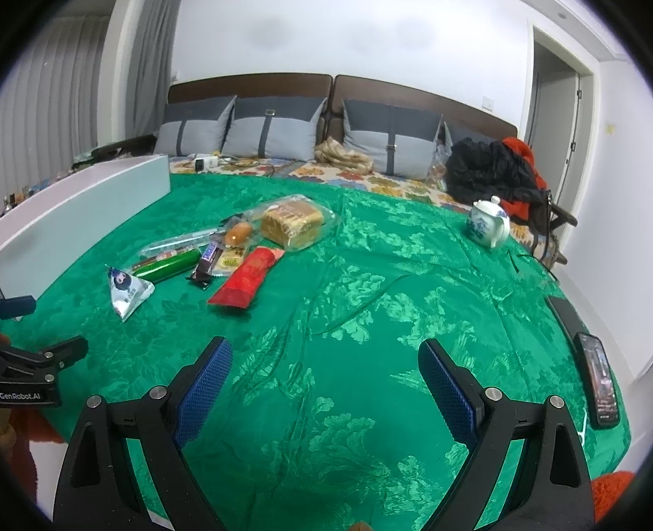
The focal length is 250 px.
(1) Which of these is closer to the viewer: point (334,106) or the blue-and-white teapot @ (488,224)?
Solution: The blue-and-white teapot @ (488,224) is closest.
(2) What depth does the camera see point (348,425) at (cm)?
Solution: I'd estimate 15.4 cm.
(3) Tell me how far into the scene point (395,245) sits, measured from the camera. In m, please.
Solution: It's about 0.401 m away.
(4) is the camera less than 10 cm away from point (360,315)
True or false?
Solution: false
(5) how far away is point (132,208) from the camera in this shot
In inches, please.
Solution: It's 15.2 in away.
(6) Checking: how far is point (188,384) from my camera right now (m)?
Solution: It's roughly 0.071 m from the lens.
